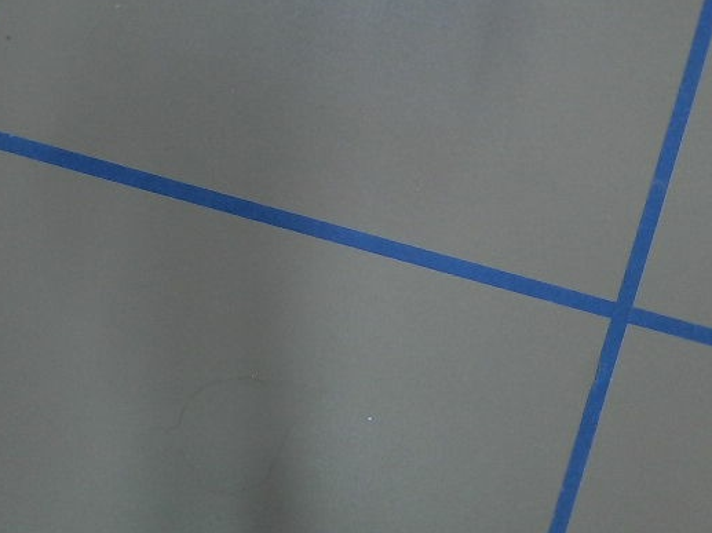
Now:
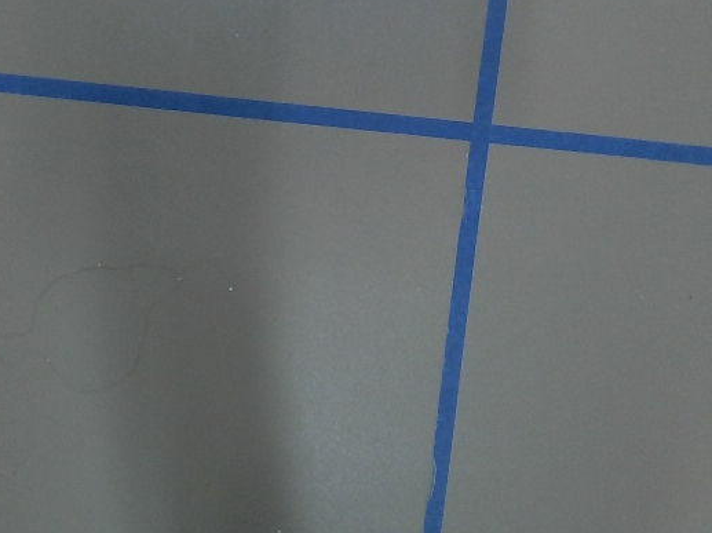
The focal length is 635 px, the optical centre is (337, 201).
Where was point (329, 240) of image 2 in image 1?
[467, 388]
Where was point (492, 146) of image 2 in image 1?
[630, 327]
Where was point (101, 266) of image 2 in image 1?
[252, 377]
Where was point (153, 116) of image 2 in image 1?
[327, 248]
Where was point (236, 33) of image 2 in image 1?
[416, 187]
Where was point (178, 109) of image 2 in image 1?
[351, 246]
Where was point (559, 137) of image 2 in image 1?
[691, 328]
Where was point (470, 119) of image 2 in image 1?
[614, 298]
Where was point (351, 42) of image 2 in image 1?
[519, 212]
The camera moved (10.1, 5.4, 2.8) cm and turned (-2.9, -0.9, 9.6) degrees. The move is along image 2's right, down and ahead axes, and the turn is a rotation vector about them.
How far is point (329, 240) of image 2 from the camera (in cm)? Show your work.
Same point in image 1: (467, 388)
Lens distortion: small
Corrected for the turn = (467, 388) rotated by (2.9, 0.9, -9.6) degrees = (502, 330)
Shift in x = 502 - 329 = 173 px
Pixels from centre = 502 - 337 = 165 px
Depth = (focal length * move right - pixels from centre * move ahead) / shift = (635 * 10.1 - 165 * 2.8) / 173 = (6413.5 - 462) / 173 = 5951.5 / 173 = 34.4 cm
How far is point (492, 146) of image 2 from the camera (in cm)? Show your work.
Same point in image 1: (630, 327)
Lens distortion: small
Corrected for the turn = (630, 327) rotated by (2.9, 0.9, -9.6) degrees = (654, 244)
Shift in x = 654 - 492 = 162 px
Pixels from centre = 654 - 337 = 317 px
Depth = (focal length * move right - pixels from centre * move ahead) / shift = (635 * 10.1 - 317 * 2.8) / 162 = (6413.5 - 887.6) / 162 = 5525.9 / 162 = 34.1 cm
